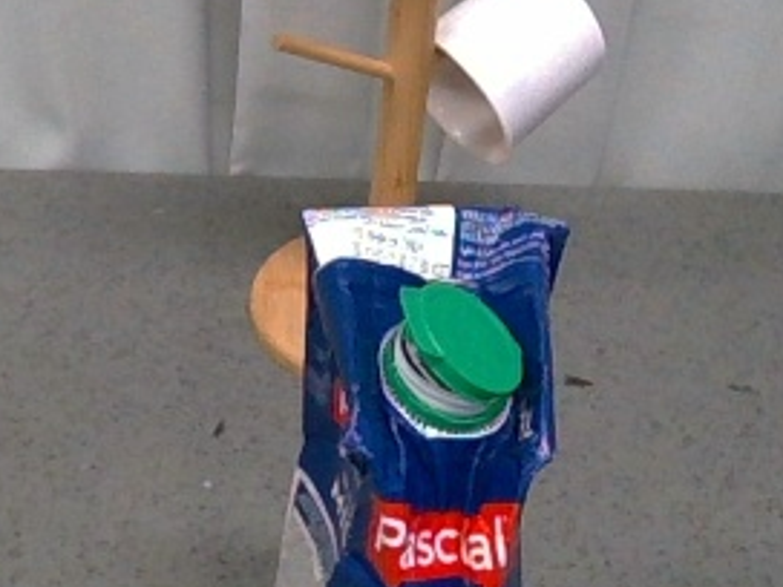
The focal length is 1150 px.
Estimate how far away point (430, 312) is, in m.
0.25
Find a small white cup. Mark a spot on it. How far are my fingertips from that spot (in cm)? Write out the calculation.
Where the fingertips would meet: pixel (406, 465), depth ≈ 10.2 cm
Small white cup: pixel (525, 38), depth ≈ 50.6 cm
Forward = object depth - fingertip depth = 50.6 - 10.2 = 40.4 cm
Right of the fingertips ≈ 9.3 cm
Down from the fingertips ≈ -11.4 cm
Straight-line distance = √(forward² + right² + down²) = √(40.4² + 9.3² + (-11.4)²) = 43.0 cm
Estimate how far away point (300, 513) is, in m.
0.33
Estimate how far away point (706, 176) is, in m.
0.72
